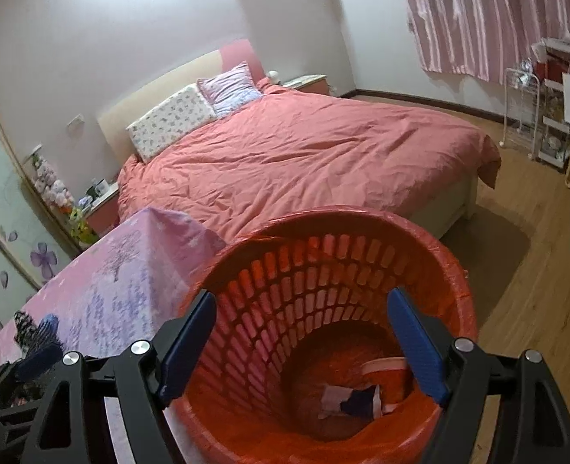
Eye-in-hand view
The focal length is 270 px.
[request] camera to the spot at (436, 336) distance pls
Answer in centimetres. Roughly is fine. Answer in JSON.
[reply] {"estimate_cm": 7}
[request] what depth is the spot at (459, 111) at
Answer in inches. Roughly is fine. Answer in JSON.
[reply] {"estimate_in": 71}
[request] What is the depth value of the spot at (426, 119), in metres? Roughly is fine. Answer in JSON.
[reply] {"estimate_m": 0.86}
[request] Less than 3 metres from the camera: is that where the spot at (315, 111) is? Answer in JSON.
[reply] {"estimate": true}
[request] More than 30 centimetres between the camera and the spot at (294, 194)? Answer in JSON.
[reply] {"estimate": true}
